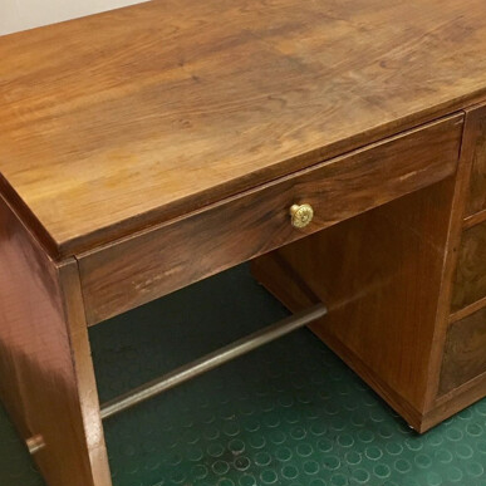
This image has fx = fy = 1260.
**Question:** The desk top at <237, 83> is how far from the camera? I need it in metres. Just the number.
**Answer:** 1.83

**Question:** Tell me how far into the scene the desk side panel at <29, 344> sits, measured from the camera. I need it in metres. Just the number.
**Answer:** 1.86

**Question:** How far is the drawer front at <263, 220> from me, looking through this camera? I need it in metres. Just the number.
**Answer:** 1.69

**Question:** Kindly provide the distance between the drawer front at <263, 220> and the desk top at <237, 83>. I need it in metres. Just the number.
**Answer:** 0.24

